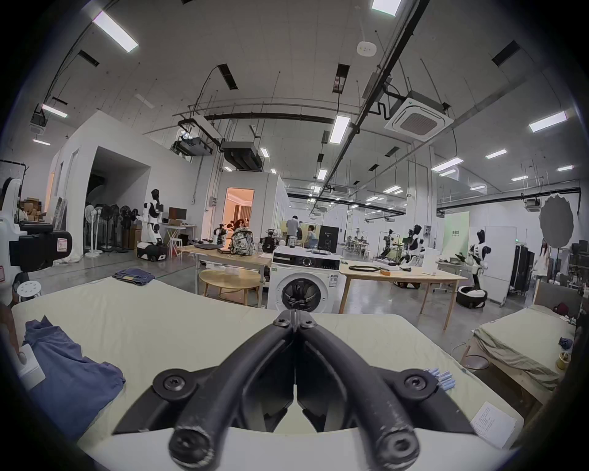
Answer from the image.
[request] Checking: how far is pixel <235, 90> from my camera right now?
[reply] about 4.02 m
[request] delta depth pixel <399, 134> vs pixel <163, 152>?
[reply] about 1.22 m
[request] Which one is deeper in the image, pixel <261, 264> or pixel <426, 225>?
[reply] pixel <426, 225>
[request] If I'm looking through this camera, how far away is pixel <172, 131>?
[reply] about 4.66 m
[request] How far away does pixel <199, 120> sit from the point where this was shot?
[reply] about 3.16 m
[request] How much distance lies between pixel <199, 120> and pixel <261, 264>, point to point?
[reply] about 3.98 m
[request] Find the real distance, not the image one, between pixel <426, 225> and pixel <235, 90>.
[reply] about 8.08 m
